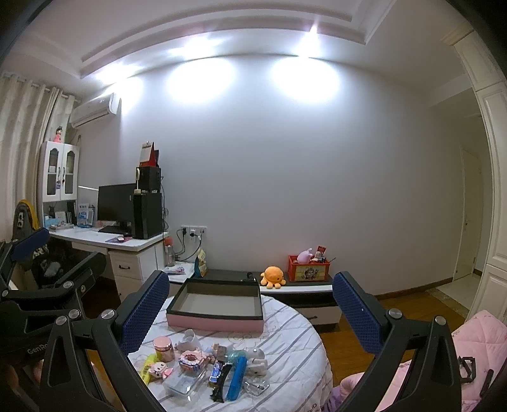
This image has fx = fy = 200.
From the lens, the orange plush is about one hundred thirty-nine centimetres away.
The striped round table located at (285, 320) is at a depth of fifty-three centimetres.
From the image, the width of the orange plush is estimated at seventeen centimetres.
